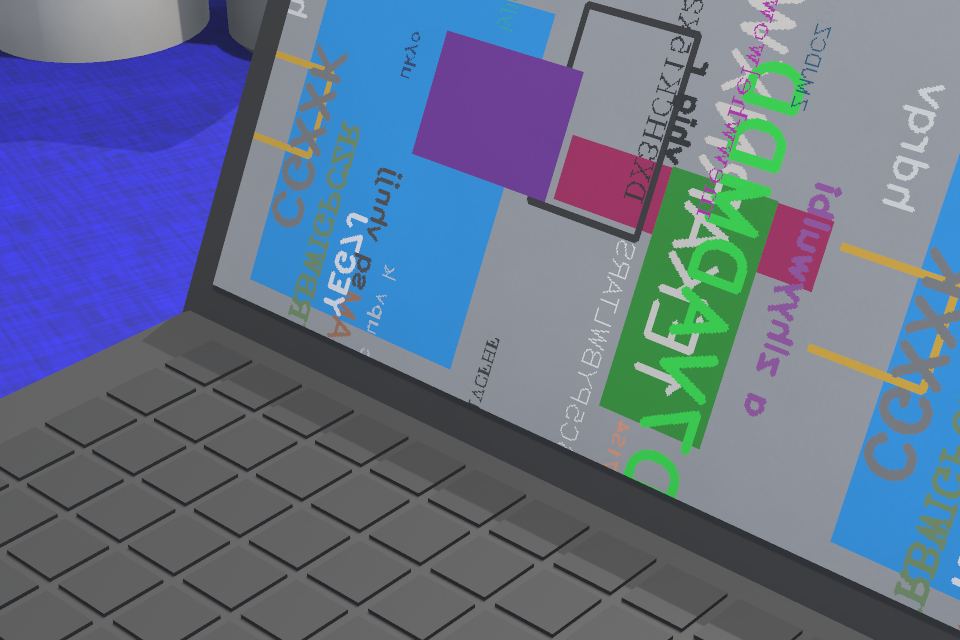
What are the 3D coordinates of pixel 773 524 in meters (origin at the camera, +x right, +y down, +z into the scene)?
(0.063, 0.044, 0.403)

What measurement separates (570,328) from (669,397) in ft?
0.104

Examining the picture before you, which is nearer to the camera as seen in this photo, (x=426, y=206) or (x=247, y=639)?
(x=247, y=639)

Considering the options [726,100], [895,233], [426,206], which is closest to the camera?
[895,233]

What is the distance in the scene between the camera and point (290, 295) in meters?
0.495

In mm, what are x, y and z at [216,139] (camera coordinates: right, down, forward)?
(-91, -62, 652)

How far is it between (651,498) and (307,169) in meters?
0.135

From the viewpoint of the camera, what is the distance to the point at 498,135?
45.5cm

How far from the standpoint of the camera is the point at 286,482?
441mm

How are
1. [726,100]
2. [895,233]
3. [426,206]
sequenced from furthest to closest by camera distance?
[426,206]
[726,100]
[895,233]

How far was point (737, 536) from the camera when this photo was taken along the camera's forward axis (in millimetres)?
409

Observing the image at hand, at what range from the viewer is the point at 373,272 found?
1.566 feet

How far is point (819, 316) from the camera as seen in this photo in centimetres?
39.9

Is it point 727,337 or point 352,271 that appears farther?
point 352,271

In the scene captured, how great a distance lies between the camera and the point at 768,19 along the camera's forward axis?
41.1cm

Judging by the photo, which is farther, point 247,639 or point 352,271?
point 352,271

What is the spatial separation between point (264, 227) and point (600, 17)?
0.116 meters

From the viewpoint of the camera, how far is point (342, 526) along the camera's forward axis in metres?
0.427

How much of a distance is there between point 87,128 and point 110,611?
29.8cm

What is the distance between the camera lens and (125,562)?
41.5 cm

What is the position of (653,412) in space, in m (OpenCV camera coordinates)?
(0.039, 0.021, 0.423)

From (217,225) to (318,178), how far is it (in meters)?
0.039

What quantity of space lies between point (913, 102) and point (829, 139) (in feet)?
0.066
